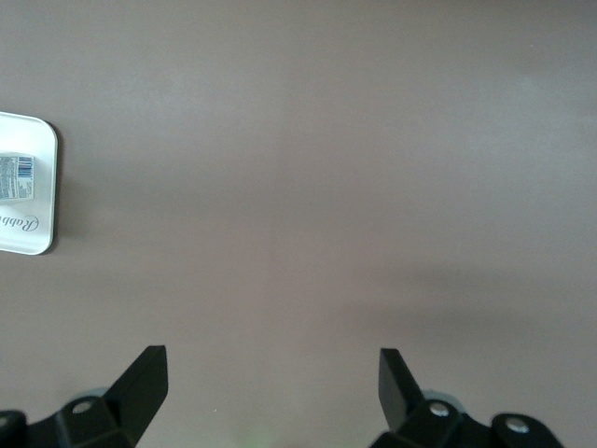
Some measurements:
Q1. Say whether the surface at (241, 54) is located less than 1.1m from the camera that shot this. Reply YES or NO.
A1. YES

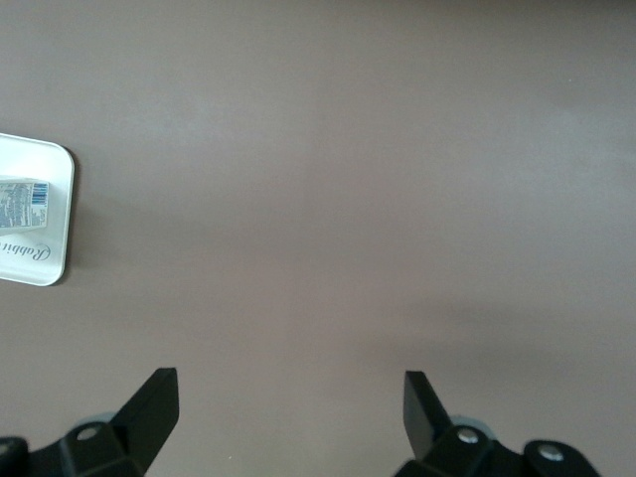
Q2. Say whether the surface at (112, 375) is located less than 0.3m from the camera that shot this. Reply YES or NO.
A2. NO

